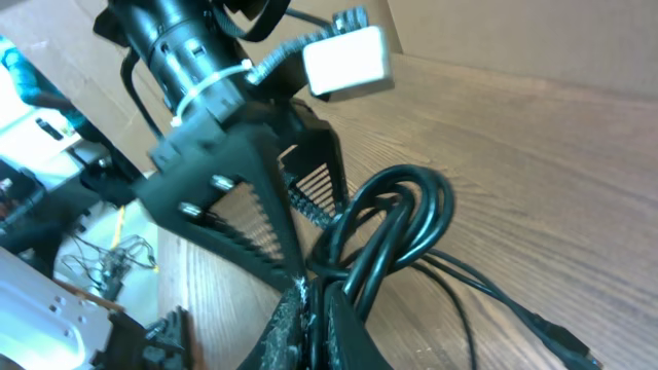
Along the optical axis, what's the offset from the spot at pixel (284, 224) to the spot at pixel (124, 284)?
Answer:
About 209.6 centimeters further away.
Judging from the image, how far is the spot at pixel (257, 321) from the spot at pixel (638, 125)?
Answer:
Roughly 58.8 centimeters in a straight line.
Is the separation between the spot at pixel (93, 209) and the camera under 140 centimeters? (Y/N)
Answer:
N.
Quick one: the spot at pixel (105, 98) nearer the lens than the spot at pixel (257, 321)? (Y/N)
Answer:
N.
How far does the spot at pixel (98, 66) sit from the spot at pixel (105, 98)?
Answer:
My estimate is 6.6 centimeters.
